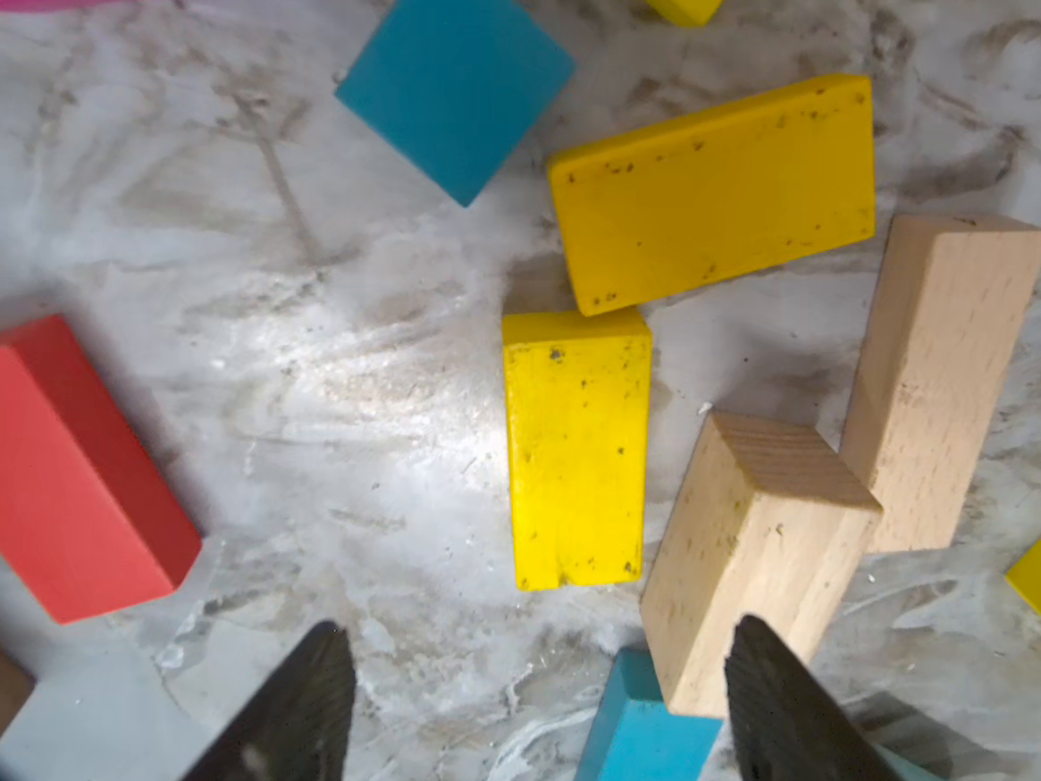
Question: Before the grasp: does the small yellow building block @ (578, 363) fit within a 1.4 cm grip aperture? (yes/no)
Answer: No.

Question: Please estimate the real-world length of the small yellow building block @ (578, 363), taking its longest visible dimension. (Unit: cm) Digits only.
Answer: 6.1

